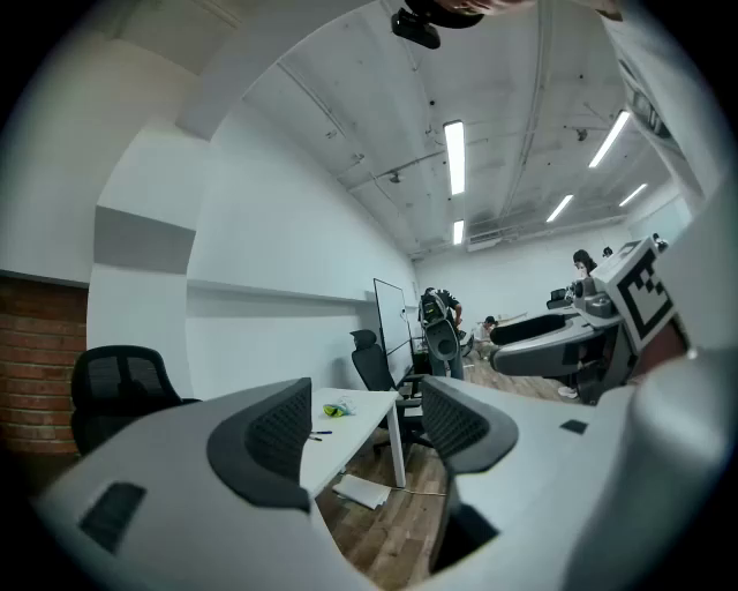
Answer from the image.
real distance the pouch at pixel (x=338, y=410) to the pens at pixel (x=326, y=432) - 0.5 ft
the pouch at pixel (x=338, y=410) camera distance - 2.5 ft
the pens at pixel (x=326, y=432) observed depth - 2.0 ft
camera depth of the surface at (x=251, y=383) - 2.7 ft
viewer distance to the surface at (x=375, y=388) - 4.2 ft
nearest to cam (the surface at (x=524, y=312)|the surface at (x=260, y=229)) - the surface at (x=260, y=229)
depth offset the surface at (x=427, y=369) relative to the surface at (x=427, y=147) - 4.0 ft
